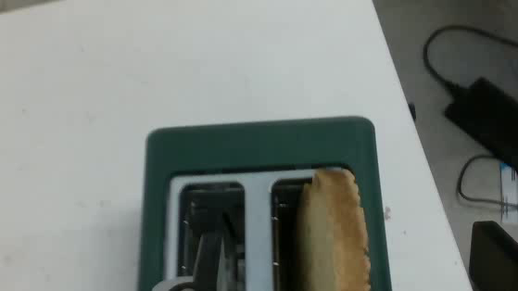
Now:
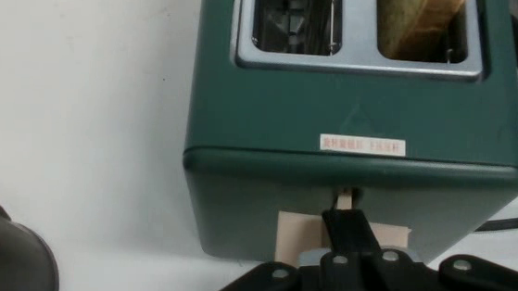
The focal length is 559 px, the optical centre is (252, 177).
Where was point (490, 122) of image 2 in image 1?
out of view
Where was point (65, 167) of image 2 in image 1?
out of view
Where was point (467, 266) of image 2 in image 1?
out of view
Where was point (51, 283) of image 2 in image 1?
out of view
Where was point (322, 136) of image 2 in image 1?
out of view
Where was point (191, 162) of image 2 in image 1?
out of view
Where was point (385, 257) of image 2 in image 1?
out of view
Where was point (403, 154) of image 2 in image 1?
out of view
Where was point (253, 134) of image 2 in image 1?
out of view
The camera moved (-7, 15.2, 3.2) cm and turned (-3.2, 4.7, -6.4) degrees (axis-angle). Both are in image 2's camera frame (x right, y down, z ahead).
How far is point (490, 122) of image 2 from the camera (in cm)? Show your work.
In image 1: out of view, so can't triangulate
Depth ≈ 20.5 cm
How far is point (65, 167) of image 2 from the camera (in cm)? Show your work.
In image 1: out of view, so can't triangulate
Depth ≈ 36.9 cm
